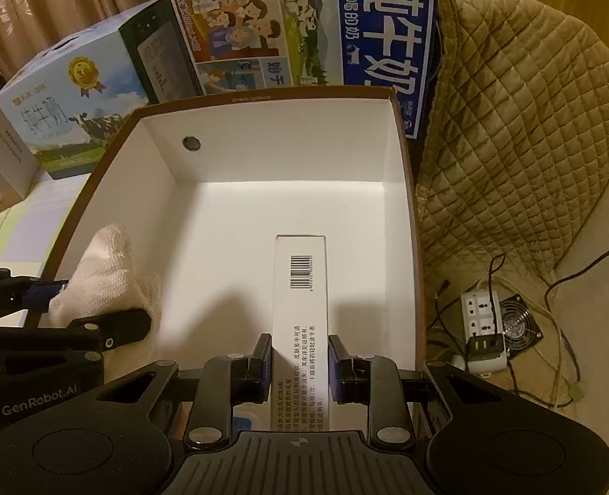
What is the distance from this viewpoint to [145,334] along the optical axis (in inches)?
6.26

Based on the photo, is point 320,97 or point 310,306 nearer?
point 310,306

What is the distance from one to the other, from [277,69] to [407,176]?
227 mm

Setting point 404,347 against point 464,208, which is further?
point 464,208

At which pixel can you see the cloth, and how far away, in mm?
(102, 269), 146 mm

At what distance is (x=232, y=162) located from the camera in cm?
32.7

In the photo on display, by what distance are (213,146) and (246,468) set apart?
0.309m

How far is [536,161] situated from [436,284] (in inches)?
12.33

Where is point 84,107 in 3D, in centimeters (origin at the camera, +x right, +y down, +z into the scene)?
(-27.6, -18.3, 30.9)

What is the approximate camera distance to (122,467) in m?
0.040

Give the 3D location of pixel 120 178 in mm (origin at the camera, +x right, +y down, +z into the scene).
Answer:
(-168, -66, 256)

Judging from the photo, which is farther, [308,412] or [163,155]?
[163,155]

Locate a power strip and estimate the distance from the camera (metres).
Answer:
(482, 321), 0.492 metres

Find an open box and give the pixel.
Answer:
[407, 226]

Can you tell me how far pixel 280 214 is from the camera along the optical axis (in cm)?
32.3

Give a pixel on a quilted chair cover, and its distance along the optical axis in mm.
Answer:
[515,140], 372 mm

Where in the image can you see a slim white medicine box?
(300, 278)

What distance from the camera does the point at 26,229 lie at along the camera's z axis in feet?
1.233

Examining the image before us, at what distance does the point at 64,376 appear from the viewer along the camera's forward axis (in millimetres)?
81

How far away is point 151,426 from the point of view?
54 millimetres

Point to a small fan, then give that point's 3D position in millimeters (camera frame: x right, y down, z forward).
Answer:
(517,325), at (407, 142, 503)

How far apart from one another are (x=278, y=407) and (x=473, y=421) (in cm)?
8.0

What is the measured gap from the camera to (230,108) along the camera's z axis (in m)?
0.266
